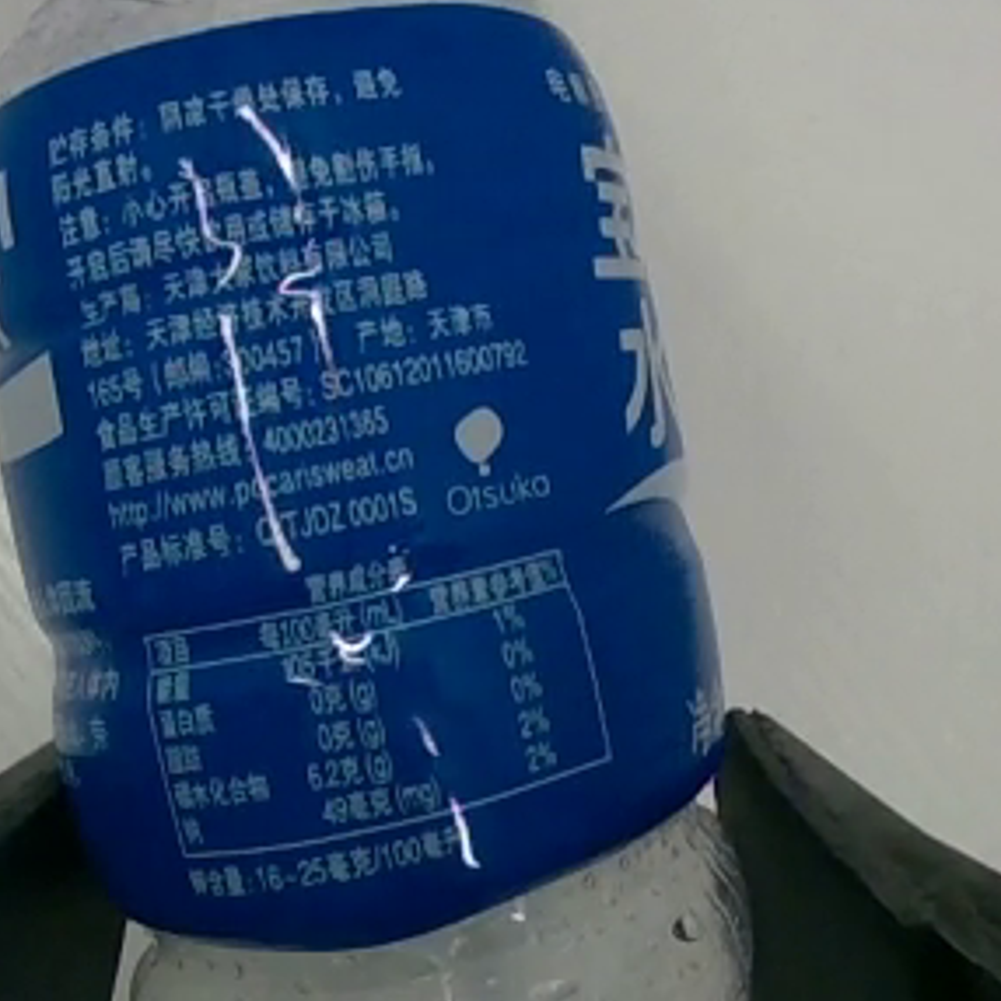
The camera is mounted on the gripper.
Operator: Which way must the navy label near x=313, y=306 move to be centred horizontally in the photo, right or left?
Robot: right
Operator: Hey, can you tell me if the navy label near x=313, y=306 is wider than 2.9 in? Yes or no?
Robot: no
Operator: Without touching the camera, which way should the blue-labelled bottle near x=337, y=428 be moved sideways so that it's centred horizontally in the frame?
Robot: right
